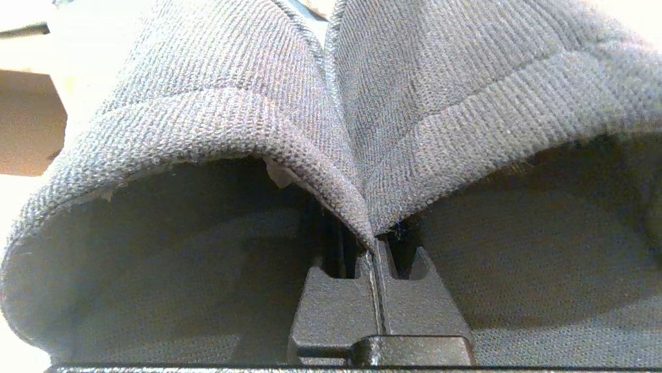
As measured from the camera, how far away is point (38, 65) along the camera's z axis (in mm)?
654
